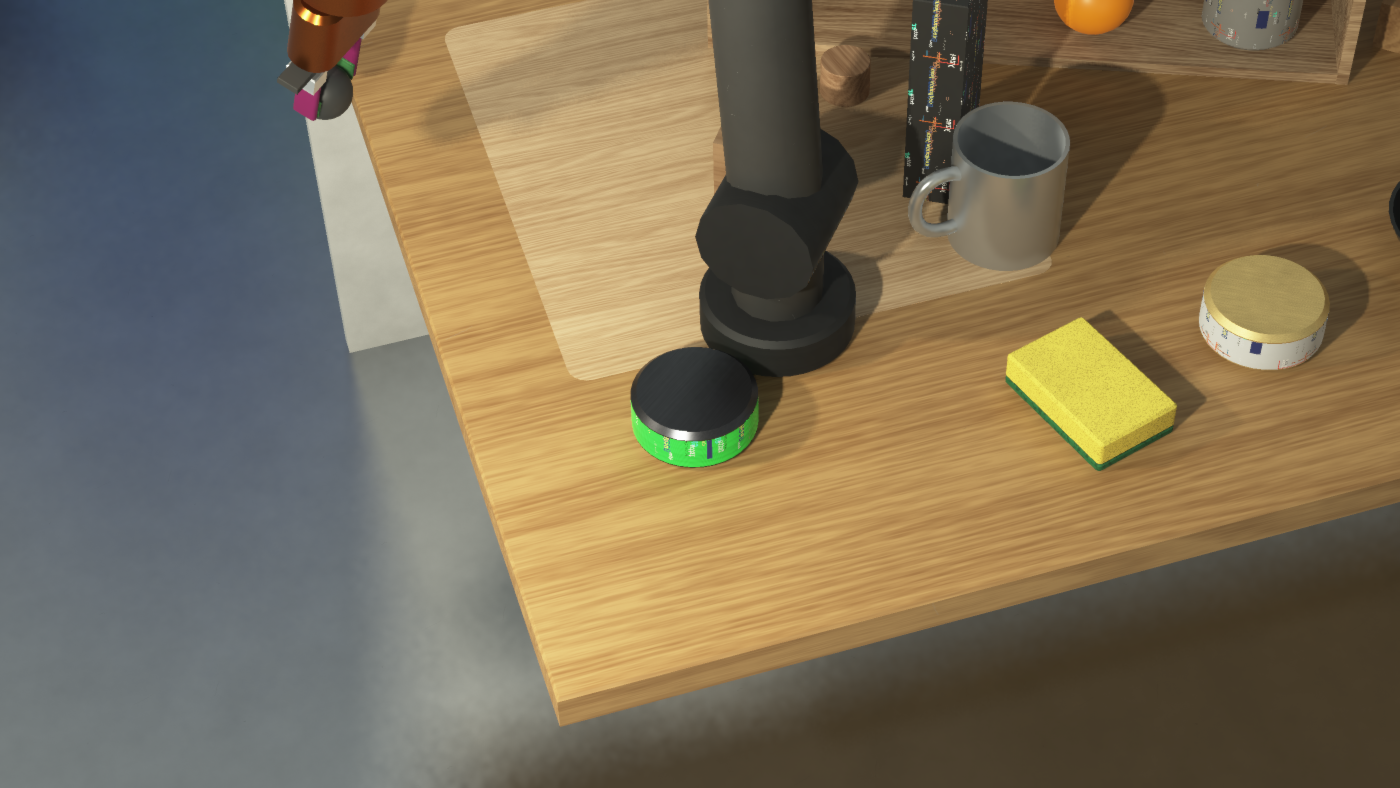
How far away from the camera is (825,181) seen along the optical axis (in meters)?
1.632

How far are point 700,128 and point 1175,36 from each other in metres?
0.379

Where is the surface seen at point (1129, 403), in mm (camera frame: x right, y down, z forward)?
(284, 6, 1641)

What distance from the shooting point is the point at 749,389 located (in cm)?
164.6

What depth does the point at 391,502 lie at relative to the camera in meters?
2.460

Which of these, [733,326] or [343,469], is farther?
[343,469]

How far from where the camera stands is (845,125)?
1876 mm

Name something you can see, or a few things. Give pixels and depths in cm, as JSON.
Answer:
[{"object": "mug", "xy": [996, 203], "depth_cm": 172.0}, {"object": "sponge", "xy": [1090, 393], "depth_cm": 164.7}]

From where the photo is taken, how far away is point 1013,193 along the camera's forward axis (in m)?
1.711

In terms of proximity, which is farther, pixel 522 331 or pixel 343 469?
pixel 343 469

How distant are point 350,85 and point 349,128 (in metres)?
0.657

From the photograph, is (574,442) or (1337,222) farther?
(1337,222)

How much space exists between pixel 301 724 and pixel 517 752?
20.3 centimetres

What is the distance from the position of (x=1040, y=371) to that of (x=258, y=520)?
1038mm

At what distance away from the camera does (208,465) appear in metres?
2.499

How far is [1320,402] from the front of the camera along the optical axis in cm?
167.4

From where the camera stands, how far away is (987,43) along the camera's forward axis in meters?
1.924

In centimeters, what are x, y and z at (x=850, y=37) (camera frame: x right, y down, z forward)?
(11.7, -27.7, 193.2)
